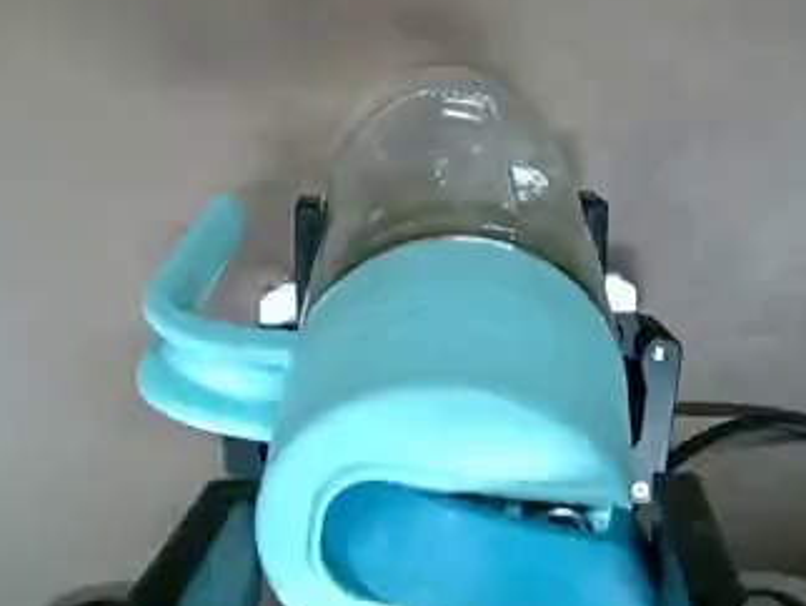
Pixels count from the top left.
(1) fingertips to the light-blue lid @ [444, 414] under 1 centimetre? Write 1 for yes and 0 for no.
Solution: 0
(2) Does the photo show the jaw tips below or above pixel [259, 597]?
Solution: above
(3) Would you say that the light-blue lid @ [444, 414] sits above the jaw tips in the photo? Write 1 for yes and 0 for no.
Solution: 1
